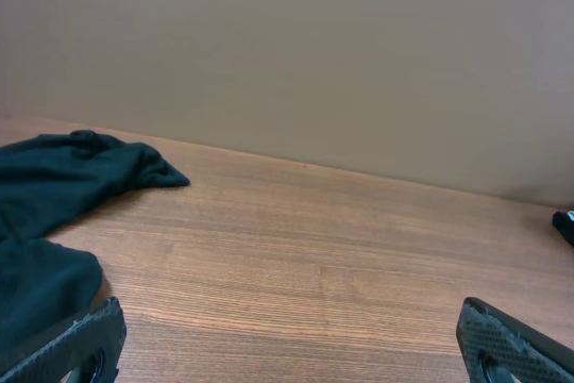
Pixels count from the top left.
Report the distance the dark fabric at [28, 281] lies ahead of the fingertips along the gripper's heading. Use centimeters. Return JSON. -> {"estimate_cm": 13.7}
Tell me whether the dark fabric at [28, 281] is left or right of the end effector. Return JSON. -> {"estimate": "left"}
